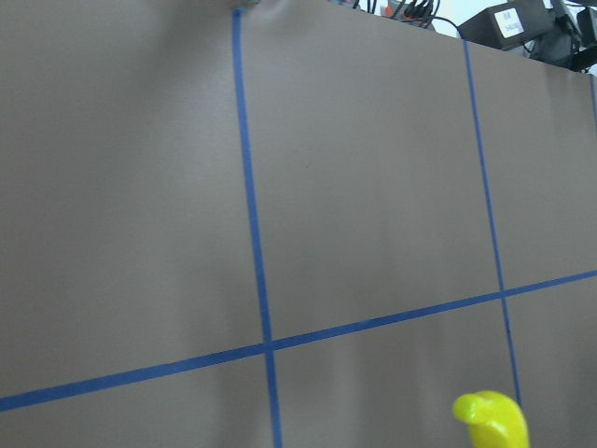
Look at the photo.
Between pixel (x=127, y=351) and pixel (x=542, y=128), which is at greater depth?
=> pixel (x=542, y=128)
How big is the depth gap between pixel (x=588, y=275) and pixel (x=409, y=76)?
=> approximately 175 millimetres
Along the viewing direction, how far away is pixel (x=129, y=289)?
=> approximately 370 millimetres
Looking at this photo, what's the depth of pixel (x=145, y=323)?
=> approximately 373 millimetres
